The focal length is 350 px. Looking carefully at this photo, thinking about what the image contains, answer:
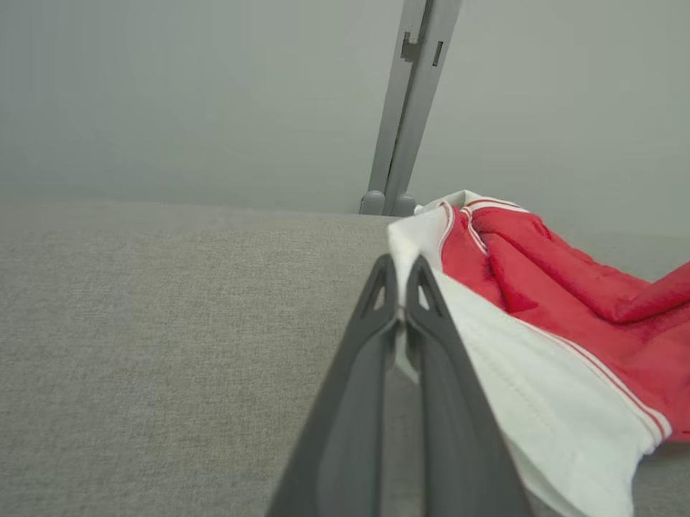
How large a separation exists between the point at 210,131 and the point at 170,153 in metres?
0.071

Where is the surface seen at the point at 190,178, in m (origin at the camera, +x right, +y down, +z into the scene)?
(-0.243, -0.128, 0.580)

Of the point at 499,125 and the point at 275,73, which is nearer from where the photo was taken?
the point at 275,73

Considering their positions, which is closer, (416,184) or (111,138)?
(111,138)

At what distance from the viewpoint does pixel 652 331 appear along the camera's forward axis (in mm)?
231

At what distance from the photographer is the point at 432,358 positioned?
2.82 inches

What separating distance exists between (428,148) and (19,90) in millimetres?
585

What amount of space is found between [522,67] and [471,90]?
9.3cm

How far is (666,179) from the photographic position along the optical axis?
2.359 ft

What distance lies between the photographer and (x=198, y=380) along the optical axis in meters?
0.192

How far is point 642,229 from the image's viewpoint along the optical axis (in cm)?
81.6

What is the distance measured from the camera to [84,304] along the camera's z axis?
8.75 inches

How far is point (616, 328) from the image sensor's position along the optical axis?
245 mm

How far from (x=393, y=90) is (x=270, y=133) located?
0.663 feet

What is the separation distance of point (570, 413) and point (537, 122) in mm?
628

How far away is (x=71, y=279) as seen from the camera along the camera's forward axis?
0.236 m

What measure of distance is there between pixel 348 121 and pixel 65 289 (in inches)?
17.17

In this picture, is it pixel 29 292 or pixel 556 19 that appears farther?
pixel 556 19

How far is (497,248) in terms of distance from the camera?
0.287 m

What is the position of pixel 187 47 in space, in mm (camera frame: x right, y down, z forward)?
(-204, -274, 463)

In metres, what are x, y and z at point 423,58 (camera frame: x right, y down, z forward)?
(0.118, -0.303, 0.503)

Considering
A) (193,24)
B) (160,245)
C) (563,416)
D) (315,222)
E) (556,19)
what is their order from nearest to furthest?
(563,416)
(160,245)
(315,222)
(193,24)
(556,19)

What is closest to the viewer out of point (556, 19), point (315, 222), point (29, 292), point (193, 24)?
point (29, 292)
